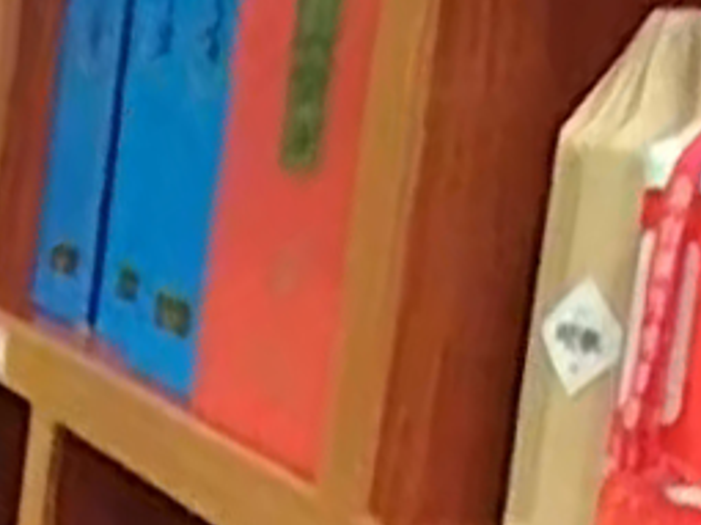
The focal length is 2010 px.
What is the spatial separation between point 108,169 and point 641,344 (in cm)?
49.1

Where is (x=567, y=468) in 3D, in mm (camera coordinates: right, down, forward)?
(70, 67, 650)

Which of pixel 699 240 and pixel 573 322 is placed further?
pixel 573 322

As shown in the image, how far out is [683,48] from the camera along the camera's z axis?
648 mm

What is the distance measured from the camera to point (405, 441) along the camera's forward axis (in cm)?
70.5

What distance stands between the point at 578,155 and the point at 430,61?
7.4cm

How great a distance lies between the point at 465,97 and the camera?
0.693 metres

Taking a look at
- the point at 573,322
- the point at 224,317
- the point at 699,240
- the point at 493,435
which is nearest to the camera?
the point at 699,240

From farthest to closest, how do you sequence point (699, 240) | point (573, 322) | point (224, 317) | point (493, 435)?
point (224, 317) → point (493, 435) → point (573, 322) → point (699, 240)

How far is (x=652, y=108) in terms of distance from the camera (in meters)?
0.638

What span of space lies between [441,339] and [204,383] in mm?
201

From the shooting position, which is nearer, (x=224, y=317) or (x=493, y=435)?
(x=493, y=435)

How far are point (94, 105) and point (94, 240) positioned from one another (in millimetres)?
72

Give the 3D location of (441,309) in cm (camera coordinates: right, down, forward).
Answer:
(3.2, 1.6, 70.2)

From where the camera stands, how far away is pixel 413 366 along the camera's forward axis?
70.3 centimetres

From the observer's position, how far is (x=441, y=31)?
0.690 meters

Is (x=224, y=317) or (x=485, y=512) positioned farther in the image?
(x=224, y=317)

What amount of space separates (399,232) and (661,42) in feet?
0.386

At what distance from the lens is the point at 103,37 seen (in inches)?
41.11

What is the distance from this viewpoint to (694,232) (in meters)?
0.566

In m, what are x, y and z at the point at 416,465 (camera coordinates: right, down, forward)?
(0.023, 0.072, 0.708)

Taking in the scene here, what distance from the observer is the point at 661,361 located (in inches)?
22.44
